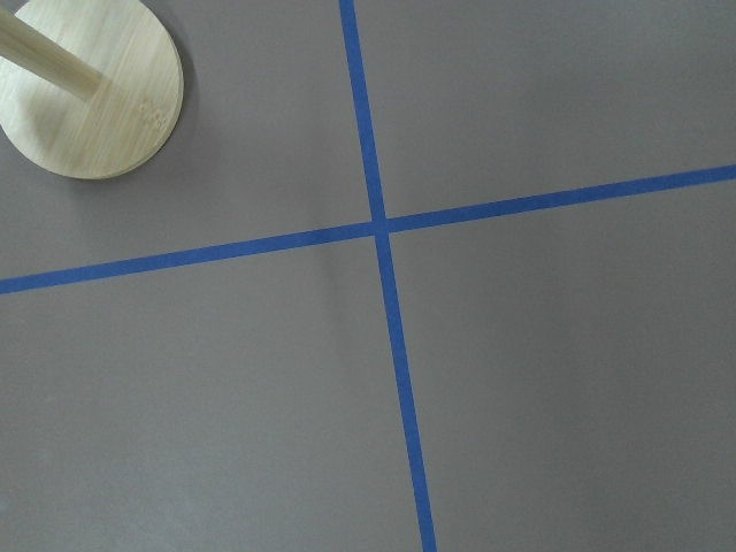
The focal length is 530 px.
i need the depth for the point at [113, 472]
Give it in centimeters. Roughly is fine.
approximately 39 centimeters
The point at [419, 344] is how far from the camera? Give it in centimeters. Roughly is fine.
approximately 38 centimeters
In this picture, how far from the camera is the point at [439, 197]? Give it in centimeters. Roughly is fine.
approximately 37 centimeters
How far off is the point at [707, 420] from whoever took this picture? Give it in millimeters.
approximately 384 millimeters
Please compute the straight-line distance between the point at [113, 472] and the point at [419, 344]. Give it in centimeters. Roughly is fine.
approximately 24 centimeters
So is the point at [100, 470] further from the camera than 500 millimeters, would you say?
no
